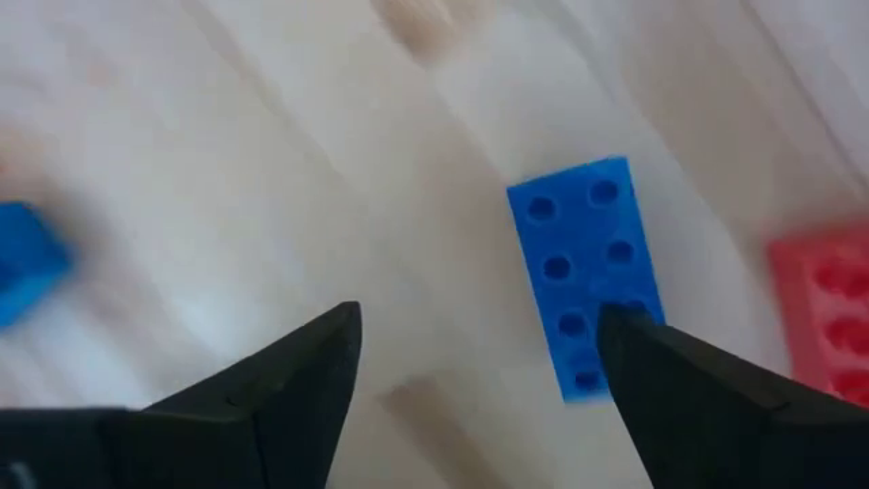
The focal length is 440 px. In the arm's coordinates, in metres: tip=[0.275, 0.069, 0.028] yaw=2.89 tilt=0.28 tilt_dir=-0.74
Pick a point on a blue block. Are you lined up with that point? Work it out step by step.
Blue block: at (575, 204)
Going straight down, the gripper lands at: (501, 279)
Error right in the picture ≈ 0.020 m
Error up in the picture ≈ 0.029 m
Picture right, in the arm's axes = (cos(yaw), sin(yaw)) = (cos(2.89), sin(2.89)) = (-0.969, 0.249)
Picture up, in the arm's axes = (-sin(yaw), cos(yaw)) = (-0.249, -0.969)
Move = error right × picture right + error up × picture up = 0.020 × (-0.969, 0.249) + 0.029 × (-0.249, -0.969) = (-0.027, -0.023) m
Goal = tip + move = (0.275, 0.069) + (-0.027, -0.023) = (0.248, 0.046) m
Length of the move = √((-0.027)² + (-0.023)²) = 0.035 m
Lined up (within 0.02 m)? 0.035 ≥ 0.02, so no
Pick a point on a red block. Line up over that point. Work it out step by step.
Red block: at (819, 260)
Going straight down, the gripper lands at: (501, 279)
Error right in the picture ≈ 0.084 m
Error up in the picture ≈ 0.013 m
Picture right, in the arm's axes = (cos(yaw), sin(yaw)) = (cos(2.89), sin(2.89)) = (-0.969, 0.249)
Picture up, in the arm's axes = (-sin(yaw), cos(yaw)) = (-0.249, -0.969)
Move = error right × picture right + error up × picture up = 0.084 × (-0.969, 0.249) + 0.013 × (-0.249, -0.969) = (-0.085, 0.008) m
Goal = tip + move = (0.275, 0.069) + (-0.085, 0.008) = (0.190, 0.077) m
Length of the move = √((-0.085)² + 0.008²) = 0.085 m
Already lined up (within 0.02 m)? 0.085 ≥ 0.02, so no
